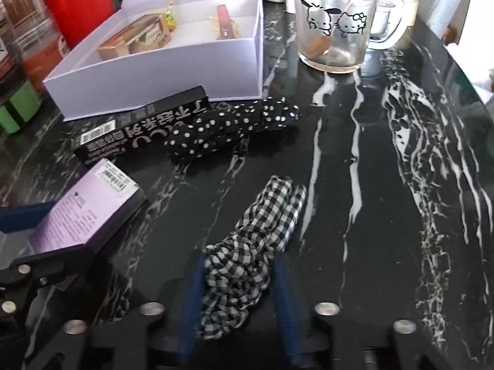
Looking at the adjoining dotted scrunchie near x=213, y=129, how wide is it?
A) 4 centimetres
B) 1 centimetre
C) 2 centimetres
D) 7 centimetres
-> C)
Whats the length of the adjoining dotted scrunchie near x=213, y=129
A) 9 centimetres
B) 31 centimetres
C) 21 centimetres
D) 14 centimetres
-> A)
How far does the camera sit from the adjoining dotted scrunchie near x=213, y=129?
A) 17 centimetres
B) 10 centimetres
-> A)
